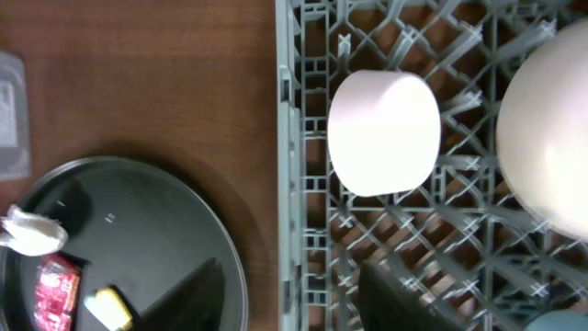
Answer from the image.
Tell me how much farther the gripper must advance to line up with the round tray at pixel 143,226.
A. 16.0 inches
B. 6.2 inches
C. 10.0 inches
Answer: C.
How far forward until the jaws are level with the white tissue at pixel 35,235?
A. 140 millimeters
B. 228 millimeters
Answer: B.
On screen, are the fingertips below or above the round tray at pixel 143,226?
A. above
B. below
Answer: B.
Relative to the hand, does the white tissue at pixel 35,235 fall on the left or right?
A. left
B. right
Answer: A.
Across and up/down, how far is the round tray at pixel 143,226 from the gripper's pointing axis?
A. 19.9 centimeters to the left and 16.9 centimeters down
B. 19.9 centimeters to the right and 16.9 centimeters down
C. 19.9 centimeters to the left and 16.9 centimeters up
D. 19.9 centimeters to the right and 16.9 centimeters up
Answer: A.
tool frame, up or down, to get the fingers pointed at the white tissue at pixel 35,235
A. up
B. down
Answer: B.
